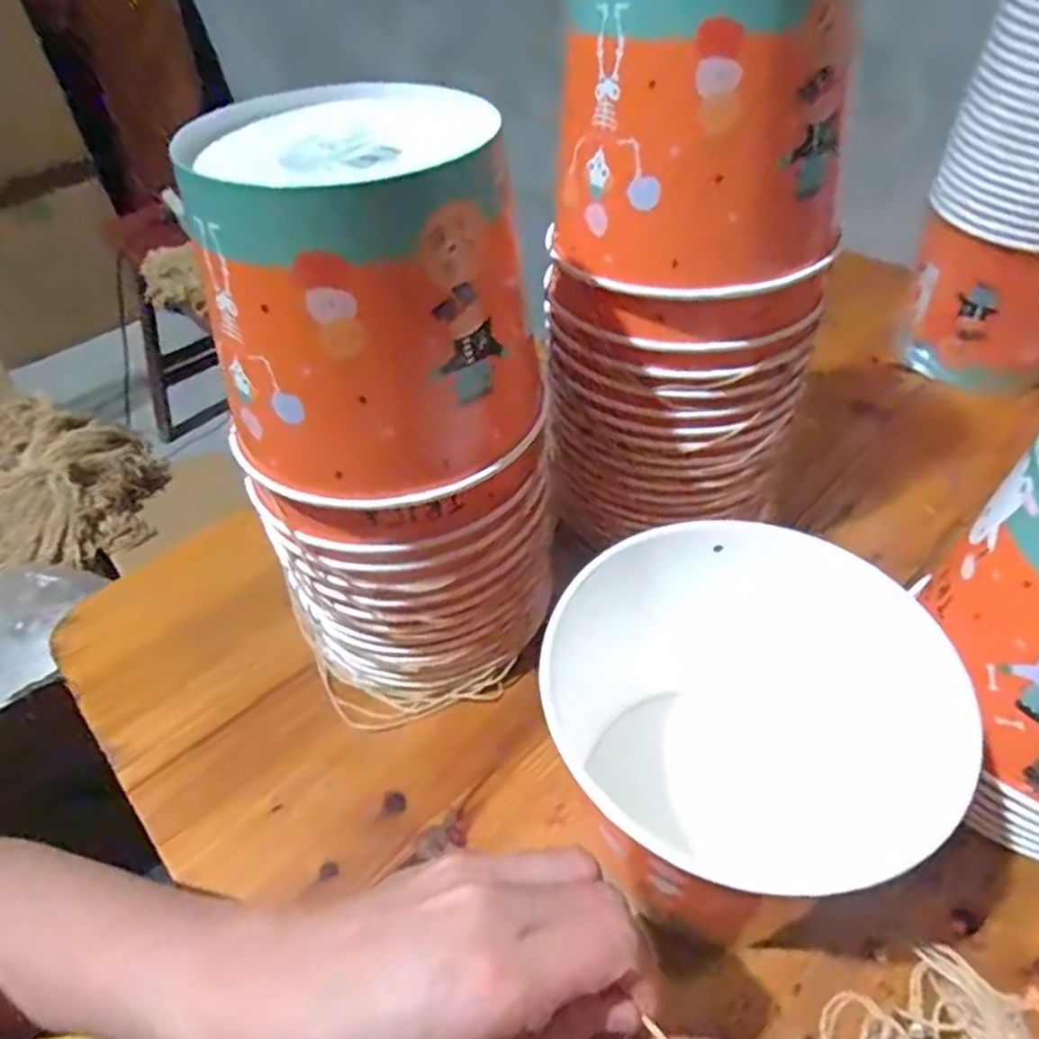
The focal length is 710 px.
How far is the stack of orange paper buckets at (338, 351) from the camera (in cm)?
37.7
